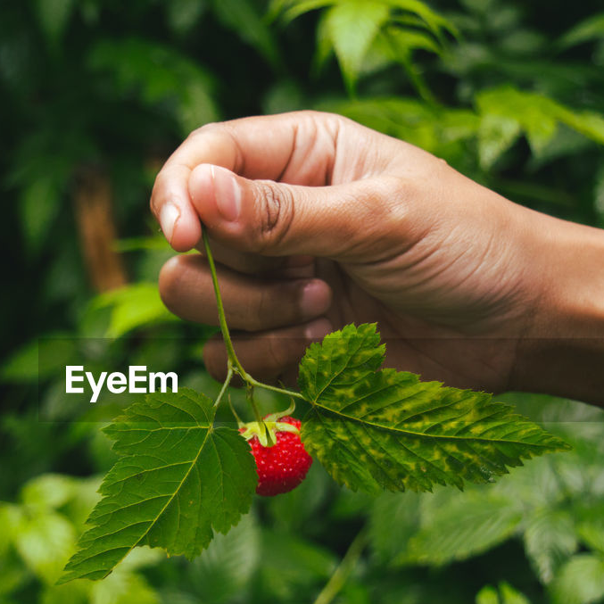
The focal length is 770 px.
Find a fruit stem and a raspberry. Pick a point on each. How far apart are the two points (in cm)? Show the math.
Fruit stem: at (227, 338), depth: about 21.0 cm
Raspberry: at (278, 454), depth: about 25.4 cm
Offset in the image plane: about 4.1 cm
Depth offset = 25.4 - 21.0 = 4.4 cm
Total distance = sqrt(offset in the image plane^2 + depth offset^2) = sqrt(4.1^2 + 4.4^2) = 6.0 cm
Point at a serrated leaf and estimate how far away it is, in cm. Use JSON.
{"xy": [404, 423], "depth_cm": 21.3}
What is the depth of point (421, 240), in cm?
31.2
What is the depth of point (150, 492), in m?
0.210
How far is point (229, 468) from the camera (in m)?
0.218
